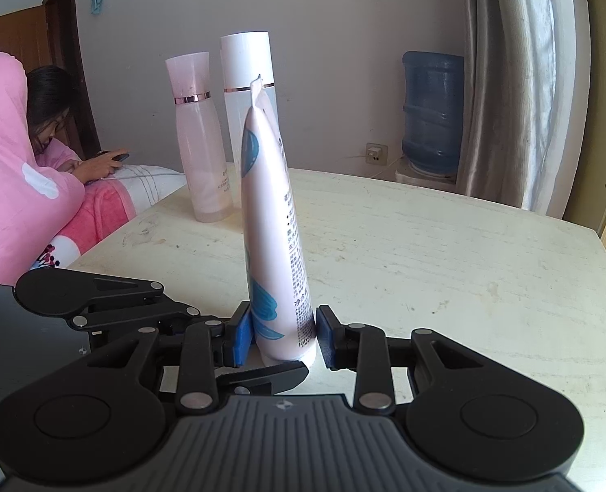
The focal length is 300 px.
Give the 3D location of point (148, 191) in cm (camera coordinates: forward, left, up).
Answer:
(66.9, 37.7, 13.5)

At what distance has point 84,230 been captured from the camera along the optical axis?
534 millimetres

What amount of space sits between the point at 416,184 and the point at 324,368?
843mm

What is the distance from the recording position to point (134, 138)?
1.746m

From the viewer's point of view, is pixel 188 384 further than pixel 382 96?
No

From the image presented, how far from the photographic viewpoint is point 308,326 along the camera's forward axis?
4.79 inches

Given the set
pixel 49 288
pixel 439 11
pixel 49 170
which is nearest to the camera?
pixel 49 288

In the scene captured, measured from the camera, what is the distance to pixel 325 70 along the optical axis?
40.84 inches

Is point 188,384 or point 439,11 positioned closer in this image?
point 188,384

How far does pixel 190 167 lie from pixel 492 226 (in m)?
0.310

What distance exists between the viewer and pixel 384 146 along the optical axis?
110.7 centimetres

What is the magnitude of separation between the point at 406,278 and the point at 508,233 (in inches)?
5.67

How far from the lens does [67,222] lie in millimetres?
491

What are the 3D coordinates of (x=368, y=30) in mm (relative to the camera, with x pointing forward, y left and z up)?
(867, -246, 765)

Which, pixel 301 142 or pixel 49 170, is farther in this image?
pixel 301 142

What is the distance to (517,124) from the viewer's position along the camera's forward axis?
466mm

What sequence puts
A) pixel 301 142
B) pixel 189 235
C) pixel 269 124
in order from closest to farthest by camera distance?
pixel 269 124 → pixel 189 235 → pixel 301 142

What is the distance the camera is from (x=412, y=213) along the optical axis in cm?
29.9

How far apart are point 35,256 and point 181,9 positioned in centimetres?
138.7

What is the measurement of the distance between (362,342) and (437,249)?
19.0 cm

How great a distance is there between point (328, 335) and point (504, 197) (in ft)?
2.193

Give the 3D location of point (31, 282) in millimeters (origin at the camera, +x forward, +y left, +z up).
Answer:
(110, 140, -20)

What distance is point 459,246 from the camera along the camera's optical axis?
248 millimetres
